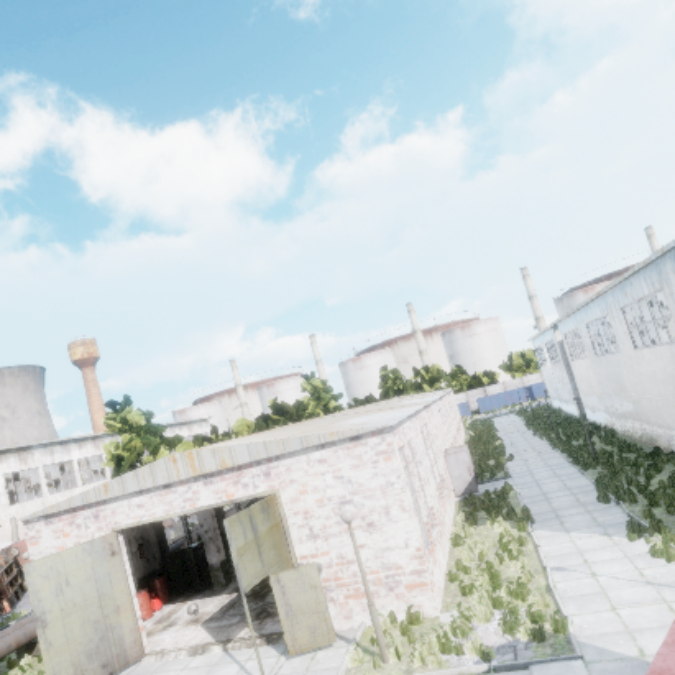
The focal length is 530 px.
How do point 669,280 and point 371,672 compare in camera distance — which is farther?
point 669,280

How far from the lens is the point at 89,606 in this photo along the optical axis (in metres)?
14.2

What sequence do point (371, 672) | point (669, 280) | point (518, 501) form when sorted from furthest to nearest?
point (518, 501)
point (669, 280)
point (371, 672)

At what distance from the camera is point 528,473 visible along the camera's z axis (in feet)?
91.6

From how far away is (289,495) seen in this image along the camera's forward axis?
47.1 ft

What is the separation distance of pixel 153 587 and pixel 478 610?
559 inches

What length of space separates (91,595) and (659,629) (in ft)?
46.4

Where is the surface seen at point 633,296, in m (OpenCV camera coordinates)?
(12.56, -1.58, 23.36)

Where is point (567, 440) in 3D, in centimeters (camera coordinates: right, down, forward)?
(1380, 647, 3215)

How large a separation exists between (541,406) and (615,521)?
47.9m

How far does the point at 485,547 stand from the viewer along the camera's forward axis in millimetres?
16757

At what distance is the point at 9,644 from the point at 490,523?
17.5m

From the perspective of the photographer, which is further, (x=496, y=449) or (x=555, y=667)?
(x=496, y=449)

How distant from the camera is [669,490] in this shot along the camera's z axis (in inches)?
745

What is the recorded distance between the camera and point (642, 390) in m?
25.6

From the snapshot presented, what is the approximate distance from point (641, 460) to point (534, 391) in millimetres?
55920

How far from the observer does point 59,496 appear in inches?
1736

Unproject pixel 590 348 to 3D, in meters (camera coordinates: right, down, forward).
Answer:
(15.71, 0.97, 33.79)

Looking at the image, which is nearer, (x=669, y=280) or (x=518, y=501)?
(x=669, y=280)

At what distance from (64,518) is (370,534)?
392 inches

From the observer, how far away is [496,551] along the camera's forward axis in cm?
1596

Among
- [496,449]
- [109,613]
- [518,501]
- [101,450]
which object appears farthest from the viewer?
[101,450]

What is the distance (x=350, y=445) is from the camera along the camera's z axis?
46.1 ft
